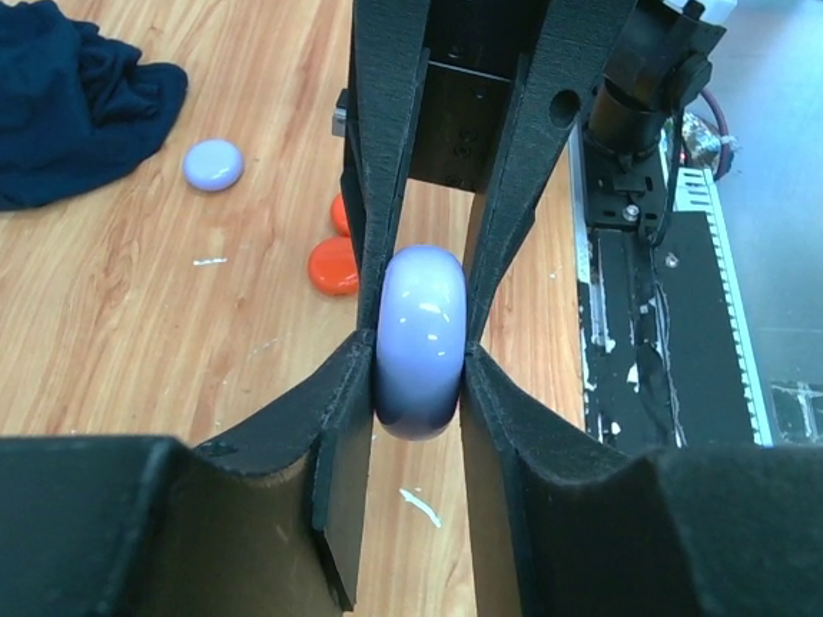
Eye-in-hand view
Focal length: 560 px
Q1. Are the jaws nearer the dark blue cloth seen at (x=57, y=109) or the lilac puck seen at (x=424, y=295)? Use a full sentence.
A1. Weighing the dark blue cloth against the lilac puck seen at (x=424, y=295), the one closer to the hand is the lilac puck.

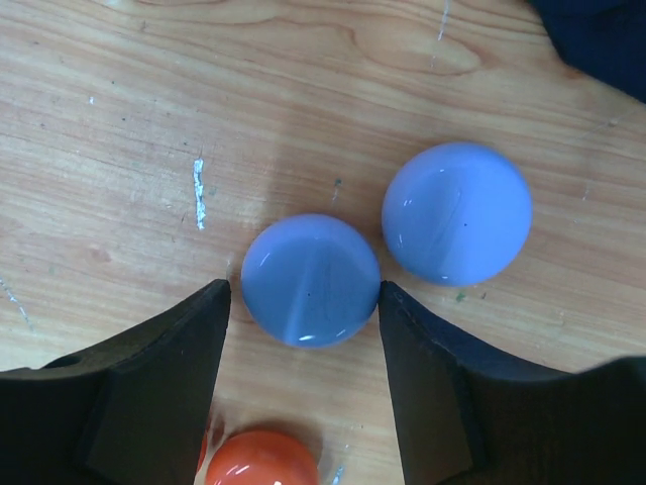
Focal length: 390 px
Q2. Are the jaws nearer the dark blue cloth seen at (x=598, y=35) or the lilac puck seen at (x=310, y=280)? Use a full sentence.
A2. Weighing the dark blue cloth against the lilac puck seen at (x=310, y=280), the one closer to the hand is the lilac puck.

